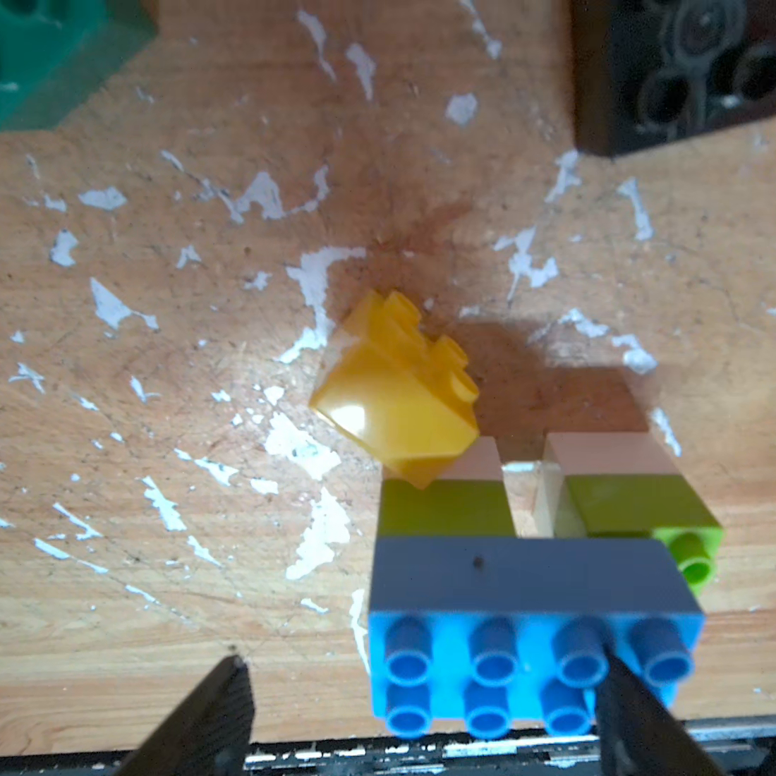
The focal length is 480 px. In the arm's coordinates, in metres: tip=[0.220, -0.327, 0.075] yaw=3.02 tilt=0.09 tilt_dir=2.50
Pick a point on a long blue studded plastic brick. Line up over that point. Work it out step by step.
Long blue studded plastic brick: at (494, 615)
Going straight down, the gripper lands at: (416, 679)
Gap right in the image: about 0.015 m
Gap up in the image: about 0.016 m
Image right, in the arm's axes = (cos(yaw), sin(yaw)) = (cos(3.02), sin(3.02)) = (-0.993, 0.121)
Image up, in the arm's axes = (-sin(yaw), cos(yaw)) = (-0.121, -0.993)
Move = gap right * image right + gap up * image up = 0.015 * (-0.993, 0.121) + 0.016 * (-0.121, -0.993) = (-0.017, -0.014) m
New position = tip + move = (0.220, -0.327) + (-0.017, -0.014) = (0.203, -0.341) m
Length of the move = sqrt((-0.017)^2 + (-0.014)^2) = 0.022 m
Already lined up (within 0.02 m)? 0.022 >= 0.02, so no
